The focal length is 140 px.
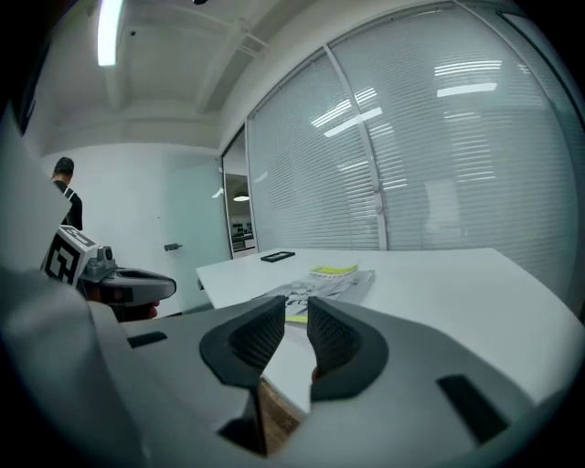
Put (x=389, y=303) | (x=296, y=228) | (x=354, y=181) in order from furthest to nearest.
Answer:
(x=296, y=228) → (x=354, y=181) → (x=389, y=303)

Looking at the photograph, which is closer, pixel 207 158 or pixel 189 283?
pixel 189 283

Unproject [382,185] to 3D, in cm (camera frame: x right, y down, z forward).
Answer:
(38.0, -20.3, 52.4)

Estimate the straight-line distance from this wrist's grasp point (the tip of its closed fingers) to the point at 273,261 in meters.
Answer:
0.55

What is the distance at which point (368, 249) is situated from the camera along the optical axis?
1.992ft

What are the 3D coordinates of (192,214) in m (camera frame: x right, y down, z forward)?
(-1.368, -0.230, 1.579)

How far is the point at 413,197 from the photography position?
44.3cm

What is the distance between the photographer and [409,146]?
41.1cm

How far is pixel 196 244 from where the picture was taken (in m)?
1.59

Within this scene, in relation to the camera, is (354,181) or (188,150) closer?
(354,181)

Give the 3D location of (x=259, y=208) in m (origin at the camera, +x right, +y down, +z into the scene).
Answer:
(-0.327, -0.207, 1.217)

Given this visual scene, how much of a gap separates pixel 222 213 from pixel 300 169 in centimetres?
151.6

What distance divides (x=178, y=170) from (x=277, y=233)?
1.72 m

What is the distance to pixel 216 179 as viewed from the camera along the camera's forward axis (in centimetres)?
182.4

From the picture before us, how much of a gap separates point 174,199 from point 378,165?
6.989ft

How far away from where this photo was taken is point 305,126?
0.76 metres

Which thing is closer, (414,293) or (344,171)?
(414,293)

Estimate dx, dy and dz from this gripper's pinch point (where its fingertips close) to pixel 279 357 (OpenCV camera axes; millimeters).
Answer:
(-14, 113, 36)

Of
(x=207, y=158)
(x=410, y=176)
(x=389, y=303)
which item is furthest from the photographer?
(x=207, y=158)

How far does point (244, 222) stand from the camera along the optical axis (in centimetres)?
223.6

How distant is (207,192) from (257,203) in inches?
42.34

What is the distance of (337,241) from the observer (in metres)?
0.72

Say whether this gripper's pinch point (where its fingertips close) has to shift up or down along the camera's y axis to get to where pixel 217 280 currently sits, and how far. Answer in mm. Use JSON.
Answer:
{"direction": "down", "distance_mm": 123}

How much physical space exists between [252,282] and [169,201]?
6.042 ft

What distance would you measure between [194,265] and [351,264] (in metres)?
1.90

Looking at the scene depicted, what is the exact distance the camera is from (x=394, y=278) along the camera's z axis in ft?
0.99

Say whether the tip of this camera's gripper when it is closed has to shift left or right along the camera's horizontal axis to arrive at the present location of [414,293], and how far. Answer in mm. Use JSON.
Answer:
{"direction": "right", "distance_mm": 255}
